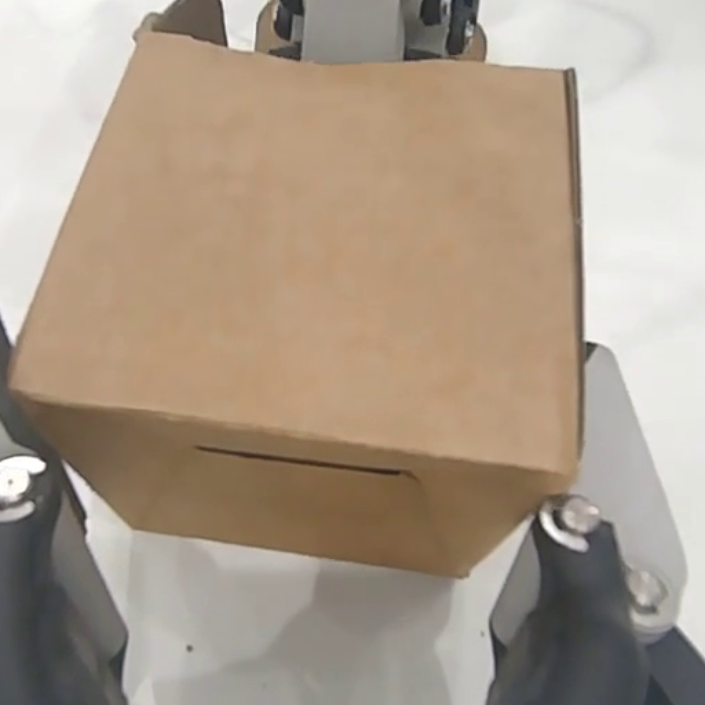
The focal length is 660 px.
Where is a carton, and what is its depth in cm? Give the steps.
Pixel: (318, 304)
Edges: (40, 280), (581, 330)
Span in the image = sqrt((581 - 40)^2 + (330 - 280)^2) = 543 px
Real span: about 7.9 cm
Distance from the camera = focal length * real span / span in the image = 660 * 7.9 / 543 = 9.6 cm
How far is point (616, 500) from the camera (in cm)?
9.3
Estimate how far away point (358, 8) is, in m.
0.13
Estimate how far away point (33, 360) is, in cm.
9.2
